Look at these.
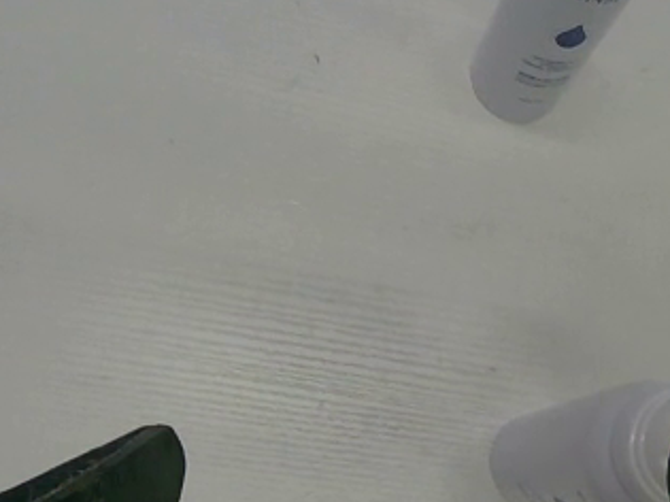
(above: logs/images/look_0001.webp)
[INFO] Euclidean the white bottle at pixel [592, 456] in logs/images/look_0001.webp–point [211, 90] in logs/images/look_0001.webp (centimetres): 23.6
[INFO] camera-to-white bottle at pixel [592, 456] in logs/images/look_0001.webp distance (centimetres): 22.1
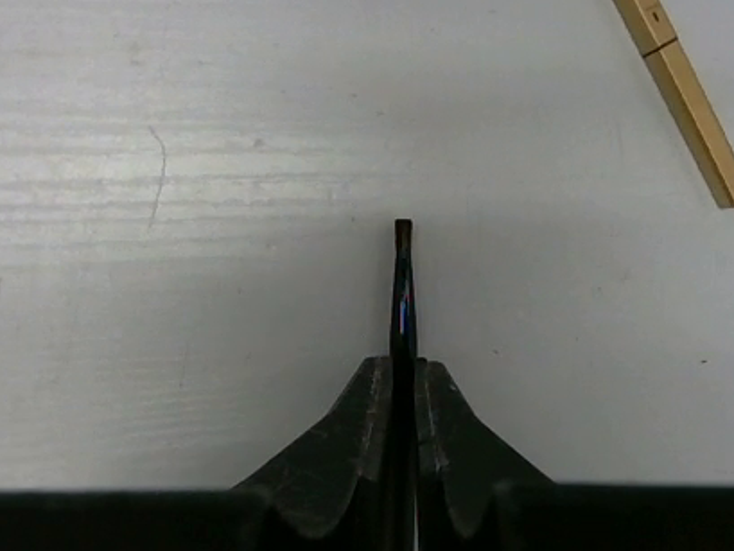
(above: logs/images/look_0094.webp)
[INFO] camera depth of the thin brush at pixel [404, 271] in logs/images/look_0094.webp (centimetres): 14.8
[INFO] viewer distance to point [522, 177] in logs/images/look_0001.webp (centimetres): 37.5
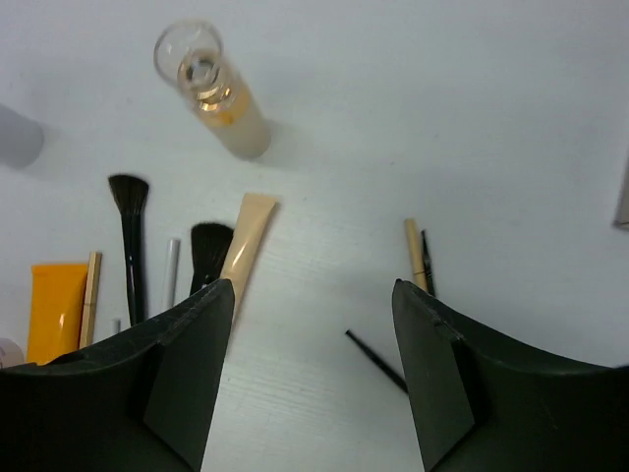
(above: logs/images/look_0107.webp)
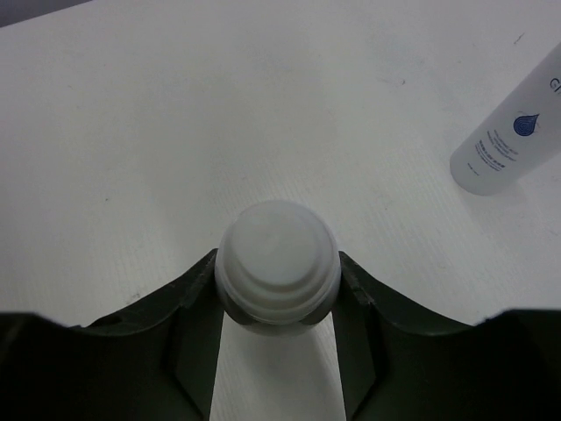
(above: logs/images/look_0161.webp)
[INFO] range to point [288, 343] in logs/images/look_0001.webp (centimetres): 34.9
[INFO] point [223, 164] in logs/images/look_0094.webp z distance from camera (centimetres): 14.4
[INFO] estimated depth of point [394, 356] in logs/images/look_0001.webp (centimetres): 34.9
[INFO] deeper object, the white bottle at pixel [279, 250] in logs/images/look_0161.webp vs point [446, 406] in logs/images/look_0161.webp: white bottle at pixel [279, 250] in logs/images/look_0161.webp
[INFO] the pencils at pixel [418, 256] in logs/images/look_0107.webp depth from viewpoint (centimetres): 27.0
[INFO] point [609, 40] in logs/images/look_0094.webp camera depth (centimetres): 15.4
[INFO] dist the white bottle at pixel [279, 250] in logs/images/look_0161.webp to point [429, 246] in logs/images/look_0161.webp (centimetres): 17.0
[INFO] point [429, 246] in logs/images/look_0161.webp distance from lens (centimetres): 23.5
